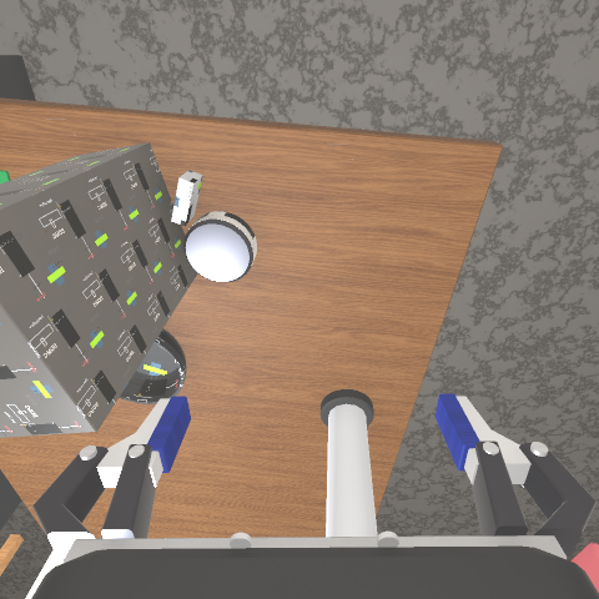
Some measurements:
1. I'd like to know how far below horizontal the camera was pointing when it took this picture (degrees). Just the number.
56
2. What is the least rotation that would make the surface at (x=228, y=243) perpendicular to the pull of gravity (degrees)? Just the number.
0
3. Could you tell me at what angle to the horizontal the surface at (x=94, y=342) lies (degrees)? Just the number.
90
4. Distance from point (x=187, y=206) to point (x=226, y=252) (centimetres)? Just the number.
7
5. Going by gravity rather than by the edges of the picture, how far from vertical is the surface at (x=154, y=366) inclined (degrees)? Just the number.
90
